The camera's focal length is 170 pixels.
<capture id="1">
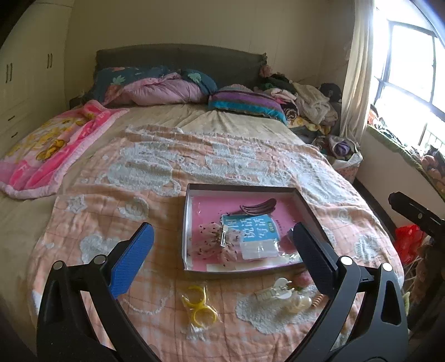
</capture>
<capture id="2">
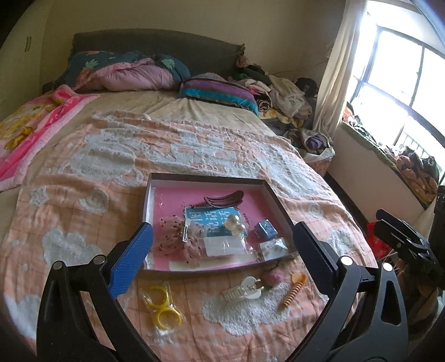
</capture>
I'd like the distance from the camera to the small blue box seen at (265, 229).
33.4 centimeters.

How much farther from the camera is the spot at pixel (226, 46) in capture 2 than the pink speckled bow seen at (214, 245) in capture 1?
135.5 centimeters.

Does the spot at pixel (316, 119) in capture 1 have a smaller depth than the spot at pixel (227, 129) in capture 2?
Nope.

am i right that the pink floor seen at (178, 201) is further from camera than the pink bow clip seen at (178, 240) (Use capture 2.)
Yep.

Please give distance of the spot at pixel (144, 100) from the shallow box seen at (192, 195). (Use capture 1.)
103.3 centimeters.

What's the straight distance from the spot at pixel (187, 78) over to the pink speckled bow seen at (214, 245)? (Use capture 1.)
126.6 centimeters.

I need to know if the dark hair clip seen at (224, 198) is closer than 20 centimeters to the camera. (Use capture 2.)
Nope.

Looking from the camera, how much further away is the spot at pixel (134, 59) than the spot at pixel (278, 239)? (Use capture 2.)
61.5 centimeters.

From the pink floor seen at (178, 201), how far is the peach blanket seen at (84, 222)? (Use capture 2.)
21.4 centimeters.

